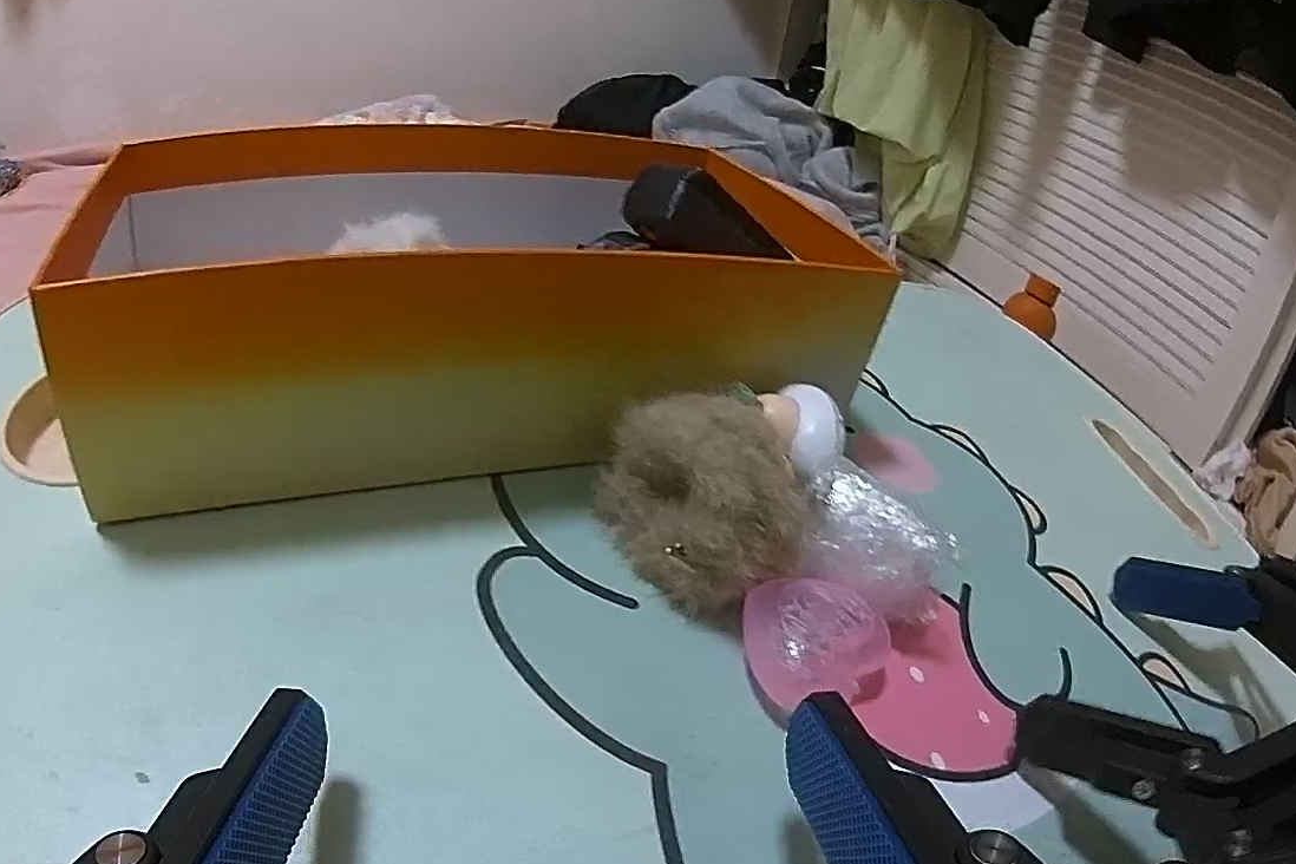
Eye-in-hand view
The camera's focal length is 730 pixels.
Which way could the orange bottle at [1031, 303] slide in the image and risk hitting the brown fluffy ball, right or left?
=> Left.
If you traced a finger across the picture starting from its left side, would it hit the brown fluffy ball after the orange bottle at [1031, 303]?
=> No.
Suppose two copies of the orange-to-yellow box at [224, 361] slid sideways at the same speed in opposite directions. Which way, right or left, is the one that exits the photo last going?
=> Right.
